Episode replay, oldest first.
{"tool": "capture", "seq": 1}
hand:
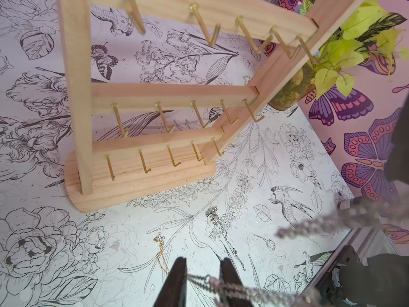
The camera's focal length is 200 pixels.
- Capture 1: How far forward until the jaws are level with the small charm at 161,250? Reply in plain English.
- About 14.6 cm, forward only.
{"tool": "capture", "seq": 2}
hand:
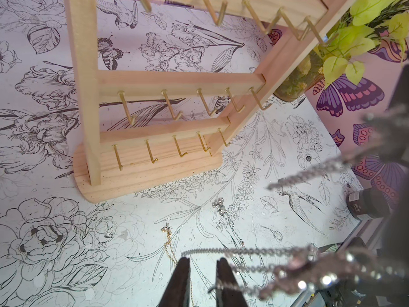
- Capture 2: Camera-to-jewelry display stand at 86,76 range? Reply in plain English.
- Depth: 13.4 cm.
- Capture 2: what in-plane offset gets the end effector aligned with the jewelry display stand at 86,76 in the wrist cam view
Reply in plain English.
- 8.1 cm to the left and 7.4 cm up, roughly.
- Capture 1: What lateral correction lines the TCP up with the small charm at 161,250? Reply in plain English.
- 6.7 cm to the left or so.
